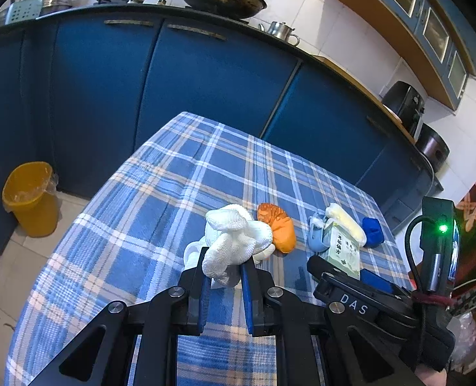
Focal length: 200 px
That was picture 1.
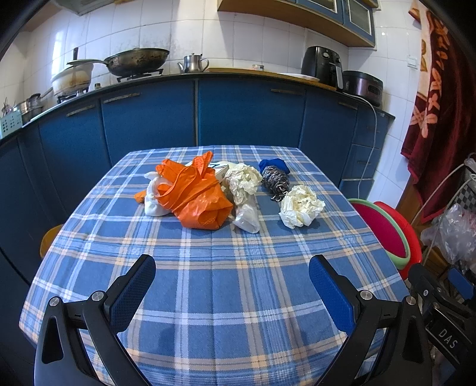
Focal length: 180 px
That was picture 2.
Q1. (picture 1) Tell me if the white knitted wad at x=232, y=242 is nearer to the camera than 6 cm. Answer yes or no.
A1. no

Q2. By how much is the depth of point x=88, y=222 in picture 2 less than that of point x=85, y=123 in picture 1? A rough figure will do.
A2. 24 cm

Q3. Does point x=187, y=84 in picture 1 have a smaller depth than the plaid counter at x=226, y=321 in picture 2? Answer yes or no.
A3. no

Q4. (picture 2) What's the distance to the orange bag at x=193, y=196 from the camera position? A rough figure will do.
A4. 22 cm

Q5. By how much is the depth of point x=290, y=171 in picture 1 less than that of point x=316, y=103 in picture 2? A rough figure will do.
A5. 32 cm

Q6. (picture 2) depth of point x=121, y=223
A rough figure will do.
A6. 25 cm

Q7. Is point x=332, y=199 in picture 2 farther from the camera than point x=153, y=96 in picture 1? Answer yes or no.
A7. no

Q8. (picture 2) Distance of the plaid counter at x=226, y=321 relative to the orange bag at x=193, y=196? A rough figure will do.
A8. 15 cm

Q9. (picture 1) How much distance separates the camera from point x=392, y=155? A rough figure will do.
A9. 65 cm

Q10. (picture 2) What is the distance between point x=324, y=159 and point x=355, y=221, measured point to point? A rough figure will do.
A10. 72 cm

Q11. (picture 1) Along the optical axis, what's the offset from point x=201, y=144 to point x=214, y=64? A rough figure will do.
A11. 13 cm

